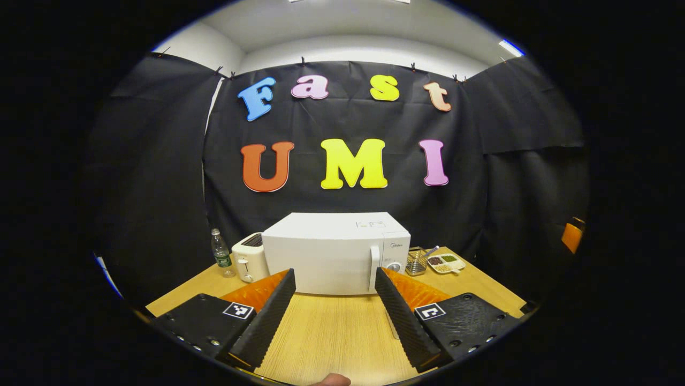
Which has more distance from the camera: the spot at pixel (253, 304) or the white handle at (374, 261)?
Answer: white handle at (374, 261)
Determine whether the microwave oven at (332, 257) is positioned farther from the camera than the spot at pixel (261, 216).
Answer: No.
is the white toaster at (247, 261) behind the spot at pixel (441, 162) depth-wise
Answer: No.
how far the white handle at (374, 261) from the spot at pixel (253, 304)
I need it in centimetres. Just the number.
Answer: 34.1
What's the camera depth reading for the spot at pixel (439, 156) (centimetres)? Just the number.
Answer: 78.9
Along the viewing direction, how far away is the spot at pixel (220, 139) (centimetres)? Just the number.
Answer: 74.3
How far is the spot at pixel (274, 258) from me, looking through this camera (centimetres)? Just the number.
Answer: 40.2
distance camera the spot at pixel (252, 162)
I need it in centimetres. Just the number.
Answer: 79.0
